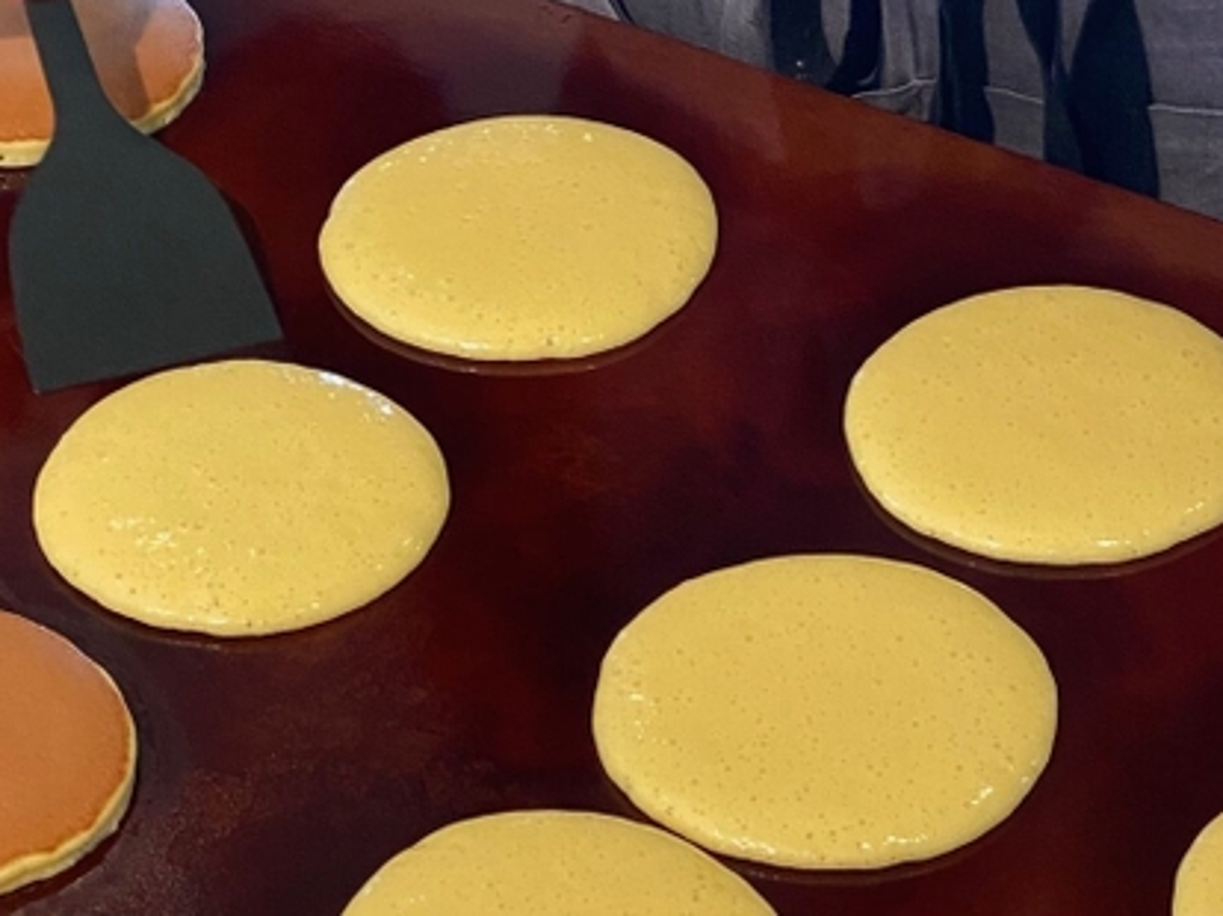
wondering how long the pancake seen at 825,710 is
around 12cm

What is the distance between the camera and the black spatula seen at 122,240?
around 107cm

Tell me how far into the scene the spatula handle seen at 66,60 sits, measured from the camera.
around 108cm

